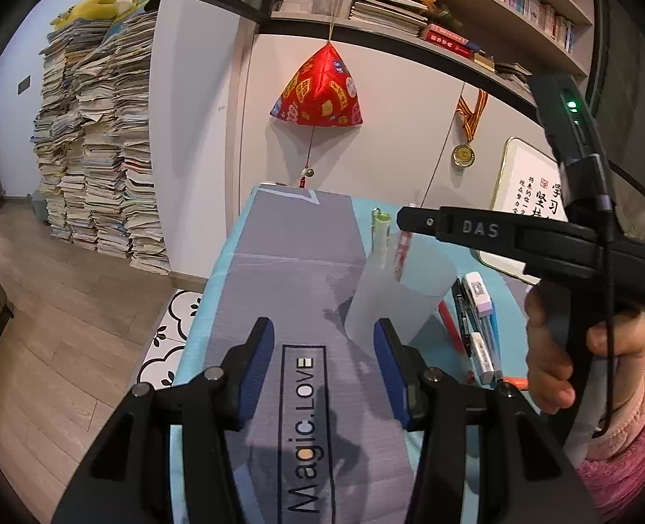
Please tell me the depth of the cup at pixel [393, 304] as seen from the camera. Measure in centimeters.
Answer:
About 18.0 centimeters.
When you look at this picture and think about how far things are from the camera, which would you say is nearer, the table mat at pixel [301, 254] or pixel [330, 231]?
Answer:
The table mat at pixel [301, 254], by the look of it.
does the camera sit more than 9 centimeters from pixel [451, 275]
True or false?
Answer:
true
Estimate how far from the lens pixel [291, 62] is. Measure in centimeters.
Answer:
Somewhere near 45.9 centimeters.
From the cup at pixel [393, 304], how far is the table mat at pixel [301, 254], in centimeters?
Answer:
Around 16.6 centimeters.
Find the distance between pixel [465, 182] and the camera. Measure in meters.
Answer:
0.638 meters from the camera.
